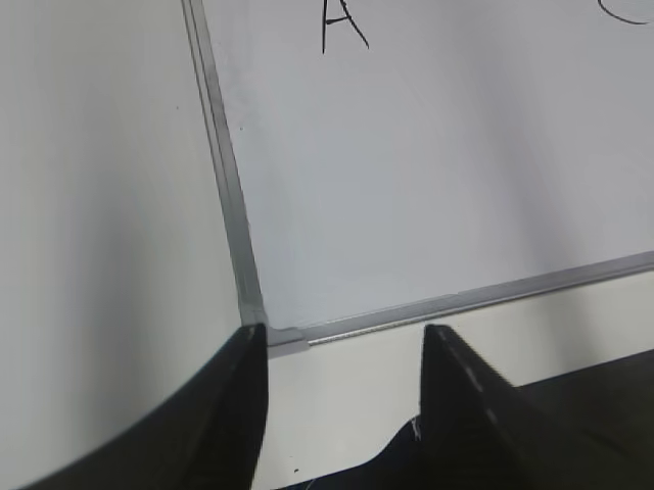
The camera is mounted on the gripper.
Estimate how far from the lens the point at (78,401) is. A rough figure will do.
Answer: Roughly 38 centimetres
Estimate the distance from the camera to the point at (270,80). A rough figure will do.
Answer: Roughly 47 centimetres
how far is the point at (78,401) from the point at (155,427) in real life
A rough figure will do.
Answer: Roughly 36 centimetres
Now determine: the point at (382,160) or the point at (268,468), which is farther from the camera?
Answer: The point at (382,160)
Give the depth of the point at (510,89) relative to the camera. A rough figure will do.
Answer: Roughly 50 centimetres
Would the point at (155,427) be more than 10 centimetres from the camera in this shot? (Y/N)
Answer: N
Compute the depth of the point at (15,377) in camera coordinates. A rough figure will do.
Answer: Roughly 38 centimetres
